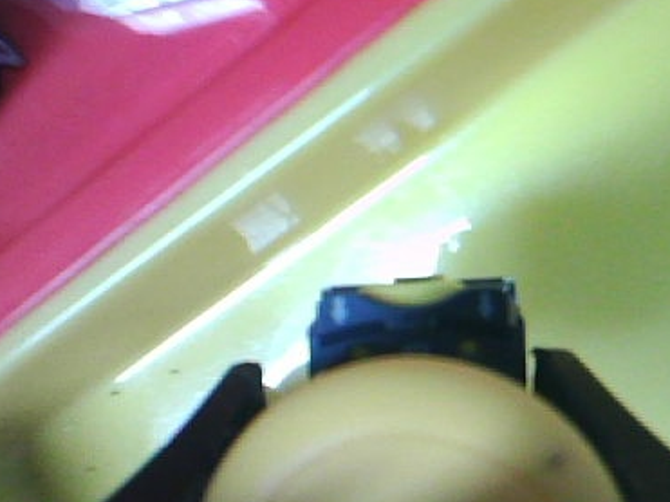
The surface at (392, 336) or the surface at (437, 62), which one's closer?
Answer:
surface at (392, 336)
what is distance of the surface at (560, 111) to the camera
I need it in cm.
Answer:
19.0
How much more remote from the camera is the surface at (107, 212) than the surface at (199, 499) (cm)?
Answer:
10.5
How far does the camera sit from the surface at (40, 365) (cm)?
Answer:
20.4
